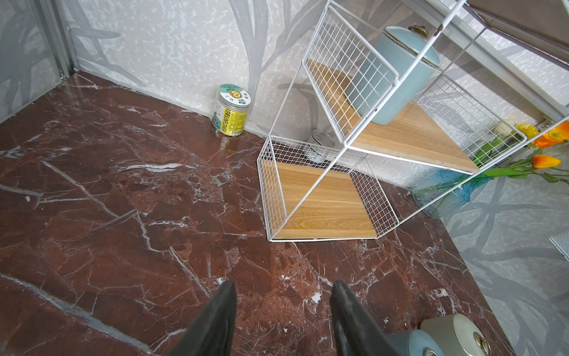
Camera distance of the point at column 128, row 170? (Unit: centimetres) 34.9 cm
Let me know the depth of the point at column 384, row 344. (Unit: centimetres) 5.9 cm
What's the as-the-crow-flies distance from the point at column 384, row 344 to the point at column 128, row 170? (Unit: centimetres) 42.2 cm
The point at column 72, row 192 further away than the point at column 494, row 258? nope
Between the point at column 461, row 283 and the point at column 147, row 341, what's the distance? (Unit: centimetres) 74.5 cm
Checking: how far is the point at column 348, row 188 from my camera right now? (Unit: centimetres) 57.3 cm
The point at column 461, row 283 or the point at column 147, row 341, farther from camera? the point at column 461, row 283
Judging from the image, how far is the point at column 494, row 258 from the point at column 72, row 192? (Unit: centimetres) 106.3 cm
